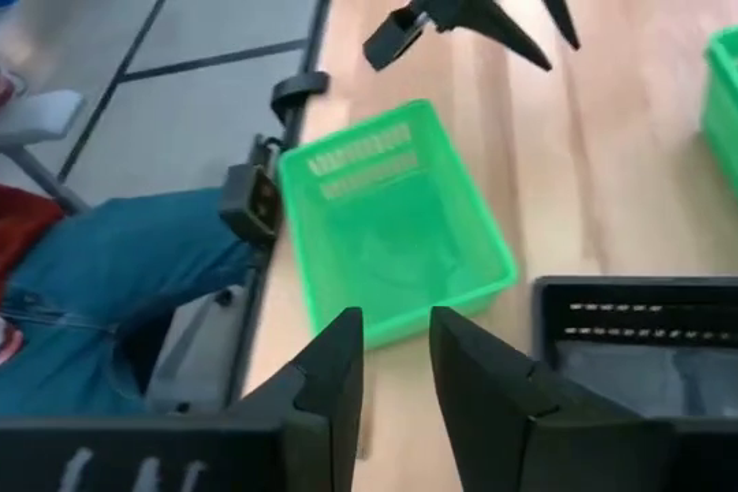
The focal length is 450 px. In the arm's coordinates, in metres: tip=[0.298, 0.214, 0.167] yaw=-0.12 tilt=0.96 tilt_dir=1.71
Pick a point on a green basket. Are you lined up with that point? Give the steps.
Green basket: pixel (401, 248)
Where the gripper would land if it went straight down: (478, 431)
Gap right in the picture ~ -0.035 m
Gap up in the picture ~ 0.122 m
Picture right, in the arm's axes = (cos(yaw), sin(yaw)) = (cos(-0.12), sin(-0.12)) = (0.993, -0.120)
Picture up, in the arm's axes = (-sin(yaw), cos(yaw)) = (0.120, 0.993)
Move = gap right * picture right + gap up * picture up = -0.035 * (0.993, -0.120) + 0.122 * (0.120, 0.993) = (-0.020, 0.125) m
Target = tip + move = (0.298, 0.214) + (-0.020, 0.125) = (0.278, 0.339) m
Distance to move = sqrt((-0.020)**2 + 0.125**2) = 0.127 m
Lined up (within 0.02 m)? 0.127 >= 0.02, so no
